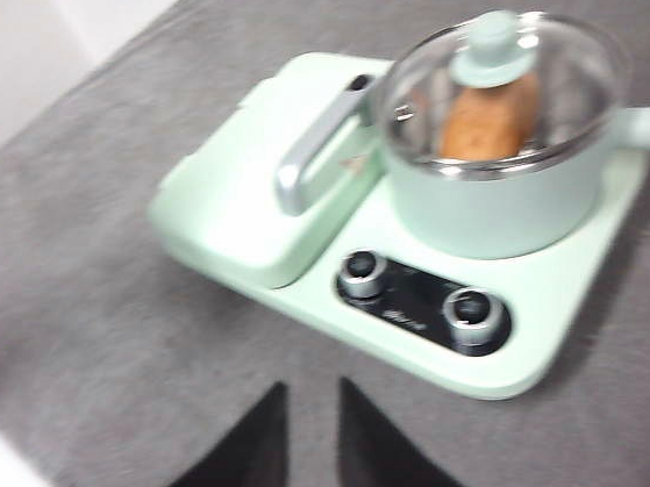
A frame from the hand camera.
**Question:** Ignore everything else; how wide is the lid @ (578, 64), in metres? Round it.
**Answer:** 0.10 m

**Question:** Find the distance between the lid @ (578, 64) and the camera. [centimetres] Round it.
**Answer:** 35 cm

